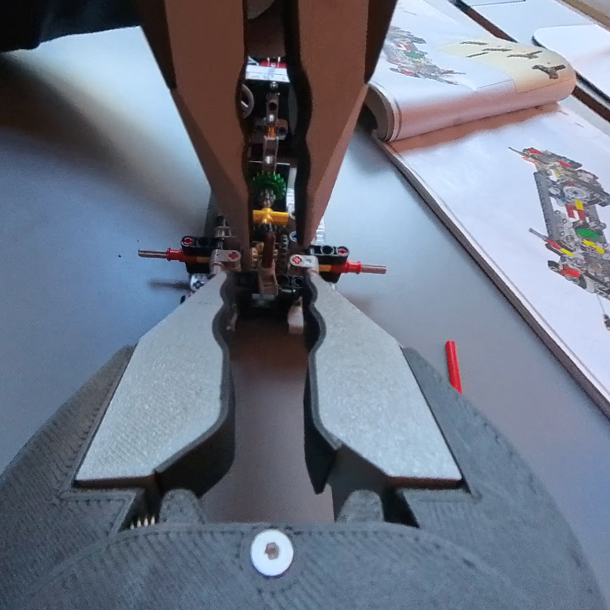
**Question:** Need depth of the spot at pixel <211, 309> from the camera.
**Answer:** About 10.7 cm.

**Question:** From the camera, how far is the spot at pixel <463, 205>?
**Answer:** About 25.6 cm.

**Question:** The spot at pixel <271, 149> or the spot at pixel <65, 10>, farther from camera?
**Answer:** The spot at pixel <65, 10>.

